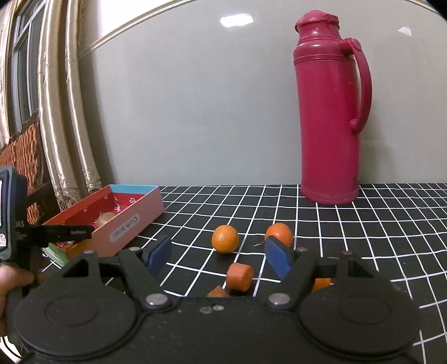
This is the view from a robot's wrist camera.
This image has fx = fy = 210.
The tall pink thermos seen at (x=329, y=112) and the spot at (x=59, y=293): distance? A rough figure will do. Write numbers in words. Three hundred ninety-four millimetres
The spot at (x=185, y=185) and the spot at (x=344, y=199): distance? A rough figure will do. Write numbers in words. Four hundred thirty-two millimetres
The spot at (x=273, y=153) and the spot at (x=244, y=185): distance? A rough figure will do. Write numbers in words. One hundred fifteen millimetres
The spot at (x=339, y=156) and the spot at (x=261, y=215): distance? A rough figure will do. Write numbers in words. One hundred eighty-one millimetres
How far off is the tall pink thermos seen at (x=329, y=112) from whoever took this picture? A rough figure will do. Write numbers in words. Three hundred six millimetres
I want to know how far the spot at (x=344, y=199) is from the camera. A rough figure will do. Write numbers in words. Three hundred forty-nine millimetres
Checking: how far is the spot at (x=273, y=153) from my camera right now? A rough figure will do. Write numbers in words. Four hundred ninety millimetres
